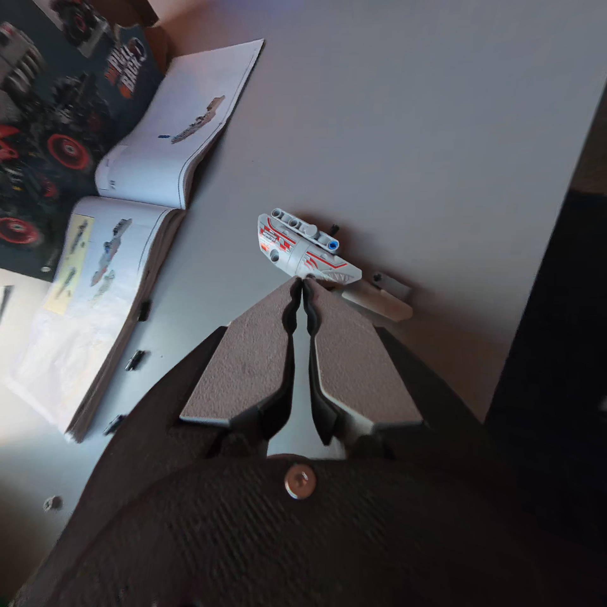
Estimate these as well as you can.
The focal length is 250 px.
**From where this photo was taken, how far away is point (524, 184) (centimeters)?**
I'd say 13.8 cm.

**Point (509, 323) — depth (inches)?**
I'd estimate 4.8 in.

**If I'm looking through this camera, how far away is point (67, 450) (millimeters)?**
It's roughly 192 mm from the lens.

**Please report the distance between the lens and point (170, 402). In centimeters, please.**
6.9 cm or so.

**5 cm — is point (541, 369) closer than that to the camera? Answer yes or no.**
No

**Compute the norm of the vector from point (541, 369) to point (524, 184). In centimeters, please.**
Straight line: 9.8 cm.

